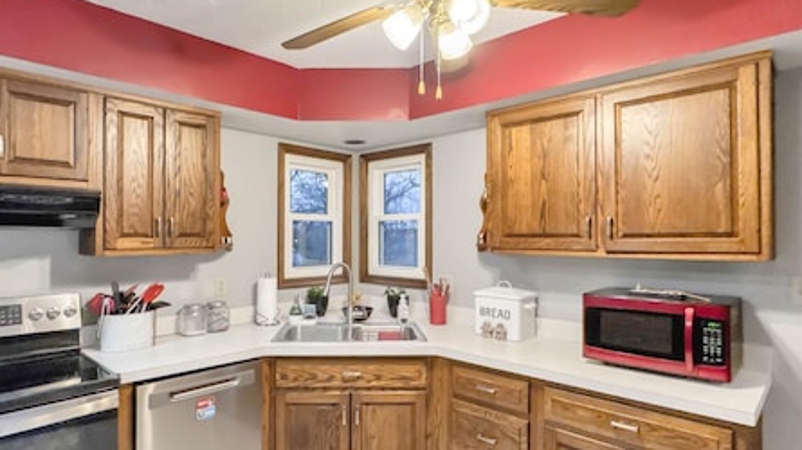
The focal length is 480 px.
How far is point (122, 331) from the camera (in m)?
2.277
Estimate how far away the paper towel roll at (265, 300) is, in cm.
297.5
